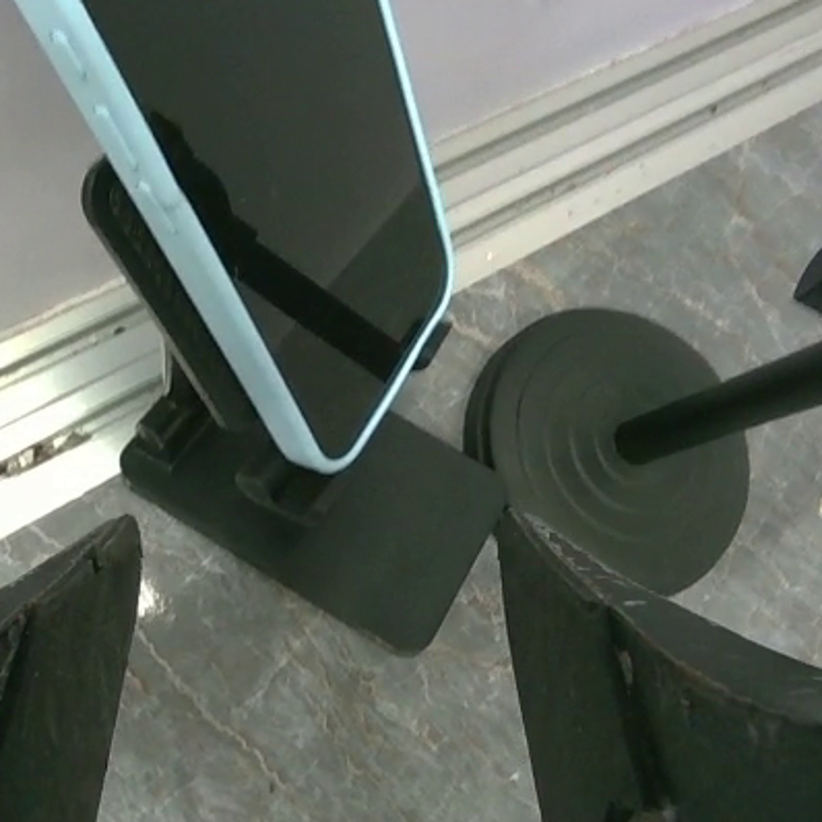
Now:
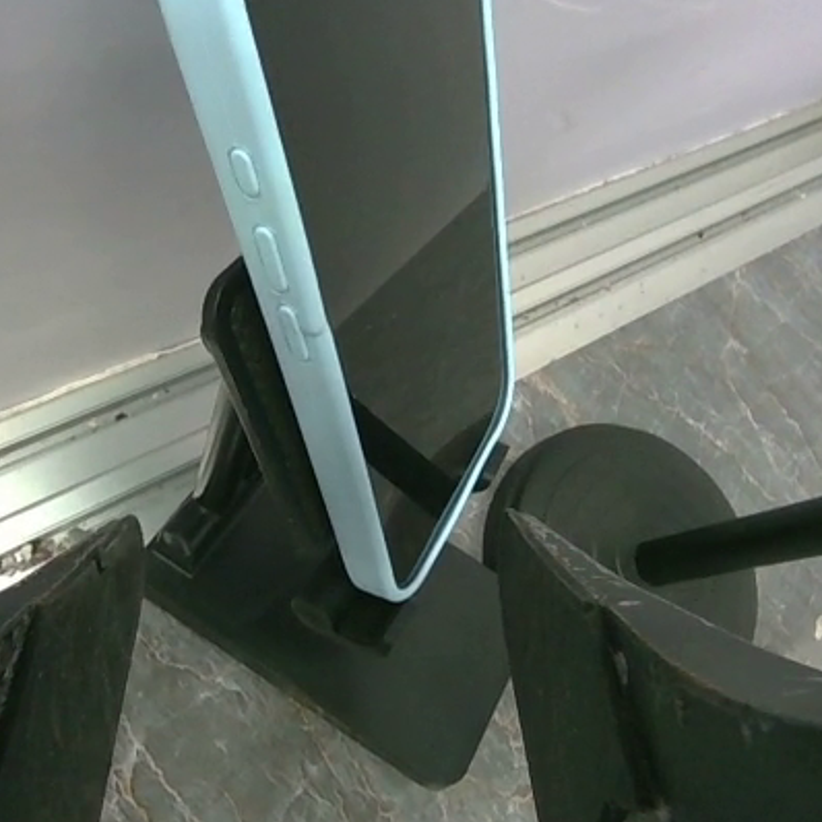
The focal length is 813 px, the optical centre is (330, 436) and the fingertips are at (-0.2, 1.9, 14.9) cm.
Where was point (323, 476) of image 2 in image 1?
[226, 351]
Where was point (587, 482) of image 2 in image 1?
[566, 363]
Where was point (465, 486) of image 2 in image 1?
[404, 364]
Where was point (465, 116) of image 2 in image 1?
[355, 12]
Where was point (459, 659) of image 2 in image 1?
[427, 536]
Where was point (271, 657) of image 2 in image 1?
[250, 540]
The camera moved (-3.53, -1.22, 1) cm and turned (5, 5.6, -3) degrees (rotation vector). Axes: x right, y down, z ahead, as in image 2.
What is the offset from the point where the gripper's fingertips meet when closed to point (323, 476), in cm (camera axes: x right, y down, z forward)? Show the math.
Same point in image 1: (226, 351)
Lens distortion: small
With the camera's turn undone = (226, 351) rotated by (-5, -5.6, 3) degrees = (148, 414)
Disparity in x = 148 - 323 = -175 px
Pixels from centre = 148 - 330 = -182 px
Depth = (focal length * move right - pixels from centre * move ahead) / disparity = (813 * (-3.53) - (-182) * 1) / (-175) = (-2869.89 - (-182)) / (-175) = -2687.89 / (-175) = 15.4 cm
Right of the camera = (x - centre x) * depth / focal length = (323 - 330) * 15.4 / 813 = -0.1 cm
Down from the camera = (y - centre y) * depth / focal length = (476 - 436) * 15.4 / 813 = 0.8 cm
From the fingertips = (right, down, depth) - fingertips = (-0.1, 0.8, 15.4) - (-0.2, 1.9, 14.9) = (0.1, -1.1, 0.5) cm
Is that point where the fingertips would close? maybe
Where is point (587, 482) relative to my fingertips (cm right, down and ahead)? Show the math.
Same point in image 1: (566, 363)
Lens distortion: small
With the camera's turn undone = (566, 363) rotated by (-5, -5.6, 3) degrees = (483, 445)
Disparity in x = 483 - 587 = -104 px
Pixels from centre = 483 - 330 = 153 px
Depth = (focal length * move right - pixels from centre * move ahead) / disparity = (813 * (-3.53) - 153 * 1) / (-104) = (-2869.89 - 153) / (-104) = -3022.89 / (-104) = 29.1 cm
Right of the camera = (x - centre x) * depth / focal length = (587 - 330) * 29.1 / 813 = 9.2 cm
Down from the camera = (y - centre y) * depth / focal length = (482 - 436) * 29.1 / 813 = 1.6 cm
From the fingertips = (right, down, depth) - fingertips = (9.2, 1.6, 29.1) - (-0.2, 1.9, 14.9) = (9.4, -0.3, 14.2) cm
Is that point where the fingertips would close? no
